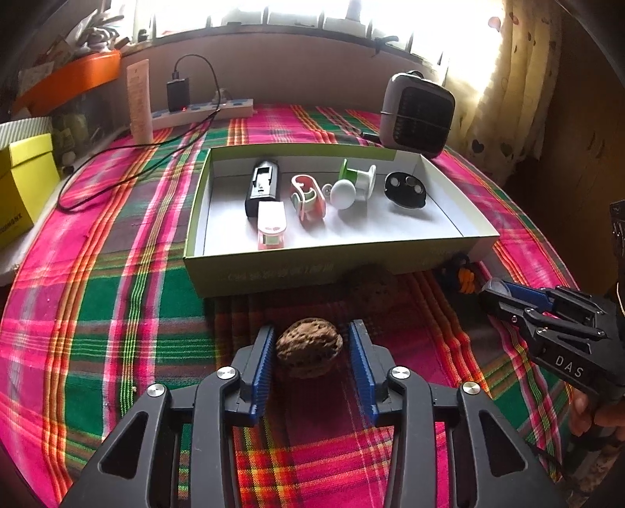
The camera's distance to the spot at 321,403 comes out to 106 mm.
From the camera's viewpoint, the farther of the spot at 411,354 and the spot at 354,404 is the spot at 411,354.
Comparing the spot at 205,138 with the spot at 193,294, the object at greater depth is the spot at 205,138.
